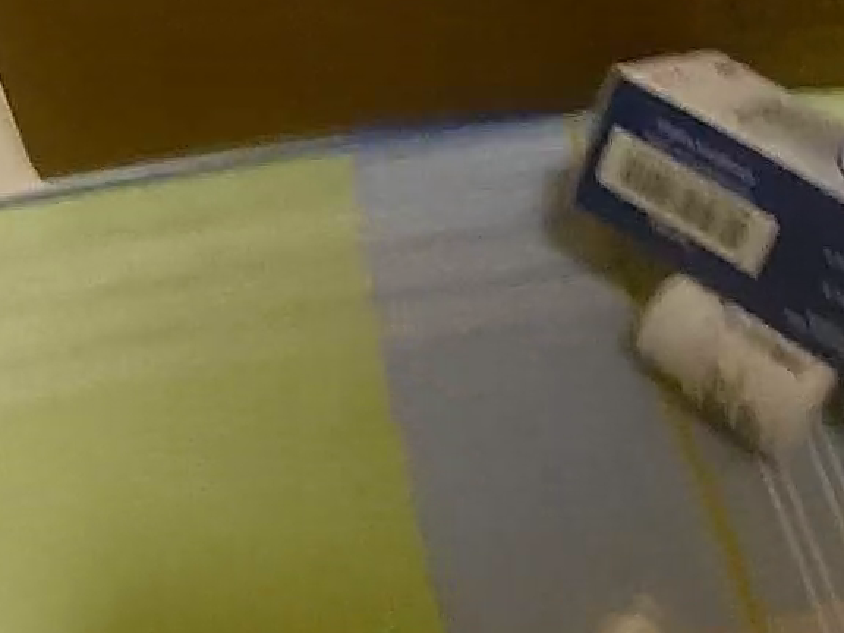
<question>Dragging the blue carton at <806, 239> to the right in the image: toward the centre or away from the centre?</question>
<answer>away from the centre</answer>
<question>Which image direction, left or right, takes a centred tool toward the white roll?</question>
<answer>right</answer>
